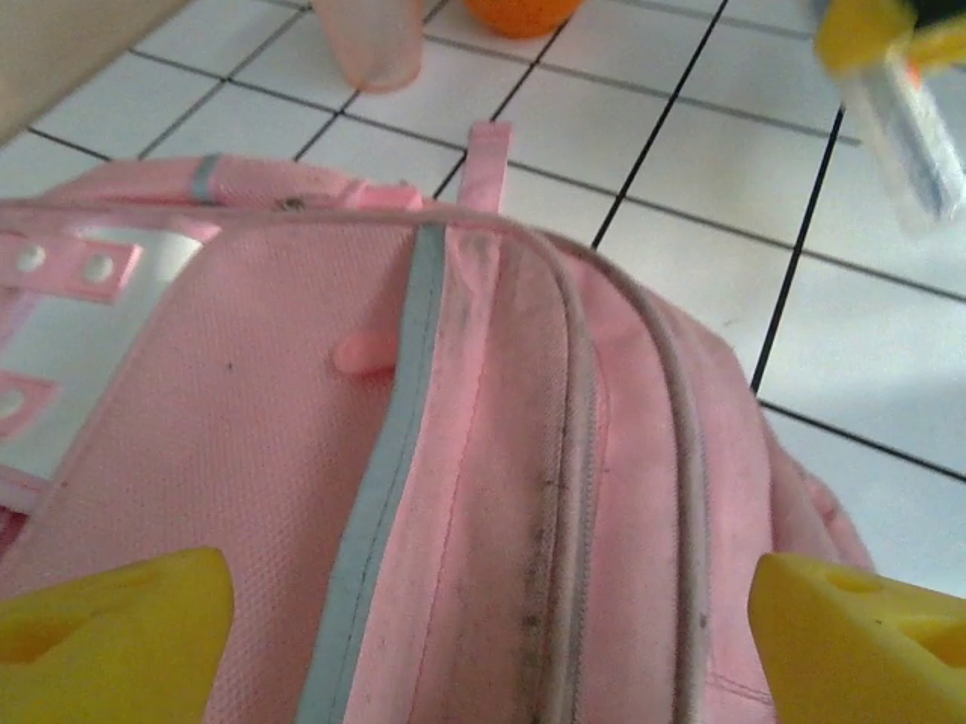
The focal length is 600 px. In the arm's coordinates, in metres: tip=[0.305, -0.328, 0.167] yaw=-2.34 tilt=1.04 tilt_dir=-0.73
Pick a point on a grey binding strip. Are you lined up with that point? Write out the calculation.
Grey binding strip: at (326, 690)
Where the gripper would land if it went straight down: (497, 621)
Error right in the image ≈ -0.032 m
Error up in the image ≈ -0.013 m
Image right, in the arm's axes = (cos(yaw), sin(yaw)) = (cos(-2.34), sin(-2.34)) = (-0.696, -0.718)
Image up, in the arm's axes = (-sin(yaw), cos(yaw)) = (0.718, -0.696)
Move = error right × image right + error up × image up = -0.032 × (-0.696, -0.718) + (-0.013) × (0.718, -0.696) = (0.013, 0.032) m
New position = tip + move = (0.305, -0.328) + (0.013, 0.032) = (0.318, -0.296) m
Distance to move = √(0.013² + 0.032²) = 0.035 m
Lined up (within 0.02 m)? 0.035 ≥ 0.02, so no
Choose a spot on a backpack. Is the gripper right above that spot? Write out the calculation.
Backpack: at (491, 486)
Where the gripper would land if it went straight down: (497, 621)
Error right in the image ≈ -0.001 m
Error up in the image ≈ 0.028 m
Image right, in the arm's axes = (cos(yaw), sin(yaw)) = (cos(-2.34), sin(-2.34)) = (-0.696, -0.718)
Image up, in the arm's axes = (-sin(yaw), cos(yaw)) = (0.718, -0.696)
Move = error right × image right + error up × image up = -0.001 × (-0.696, -0.718) + 0.028 × (0.718, -0.696) = (0.021, -0.019) m
New position = tip + move = (0.305, -0.328) + (0.021, -0.019) = (0.326, -0.347) m
Distance to move = √(0.021² + (-0.019)²) = 0.028 m
Lined up (within 0.02 m)? 0.028 ≥ 0.02, so no
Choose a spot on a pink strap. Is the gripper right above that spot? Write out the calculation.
Pink strap: at (488, 154)
Where the gripper would land if it went straight down: (497, 621)
Error right in the image ≈ -0.007 m
Error up in the image ≈ 0.291 m
Image right, in the arm's axes = (cos(yaw), sin(yaw)) = (cos(-2.34), sin(-2.34)) = (-0.696, -0.718)
Image up, in the arm's axes = (-sin(yaw), cos(yaw)) = (0.718, -0.696)
Move = error right × image right + error up × image up = -0.007 × (-0.696, -0.718) + 0.291 × (0.718, -0.696) = (0.214, -0.198) m
New position = tip + move = (0.305, -0.328) + (0.214, -0.198) = (0.519, -0.526) m
Distance to move = √(0.214² + (-0.198)²) = 0.292 m
Lined up (within 0.02 m)? 0.292 ≥ 0.02, so no
